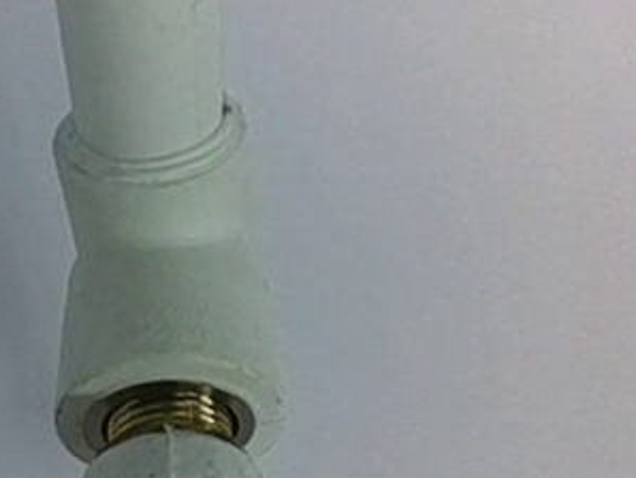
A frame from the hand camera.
What depth would a depth sensor at the camera report for the point at (321, 22) in inches? Digits only. 16.9
The white fitting at (163, 329) is how far from the camera in inches? Digits only. 4.3
Which one is farther, camera-wise: the point at (24, 43) or the point at (545, 378)? point at (545, 378)
